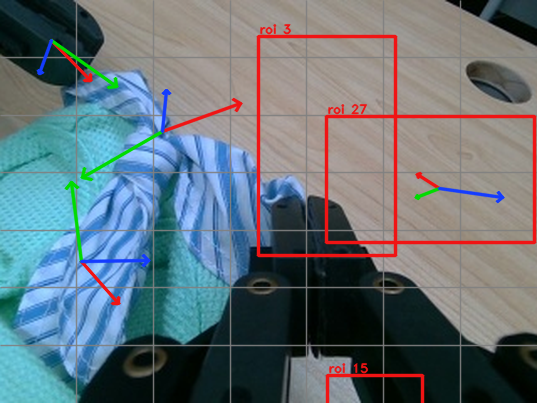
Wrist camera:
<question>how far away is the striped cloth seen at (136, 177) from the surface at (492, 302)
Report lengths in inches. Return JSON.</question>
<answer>{"estimate_in": 6.2}</answer>
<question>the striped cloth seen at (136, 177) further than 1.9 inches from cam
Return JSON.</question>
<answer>{"estimate": true}</answer>
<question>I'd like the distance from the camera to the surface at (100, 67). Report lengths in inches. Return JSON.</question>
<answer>{"estimate_in": 8.4}</answer>
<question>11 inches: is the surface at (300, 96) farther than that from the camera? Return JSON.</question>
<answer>{"estimate": false}</answer>
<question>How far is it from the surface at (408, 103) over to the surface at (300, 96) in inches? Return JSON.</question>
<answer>{"estimate_in": 2.8}</answer>
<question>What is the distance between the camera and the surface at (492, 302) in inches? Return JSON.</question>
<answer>{"estimate_in": 6.3}</answer>
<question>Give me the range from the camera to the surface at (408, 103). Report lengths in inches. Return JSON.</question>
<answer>{"estimate_in": 9.2}</answer>
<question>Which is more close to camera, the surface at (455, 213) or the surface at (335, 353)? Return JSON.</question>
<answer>{"estimate": "surface at (335, 353)"}</answer>
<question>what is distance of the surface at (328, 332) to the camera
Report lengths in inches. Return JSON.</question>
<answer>{"estimate_in": 3.1}</answer>
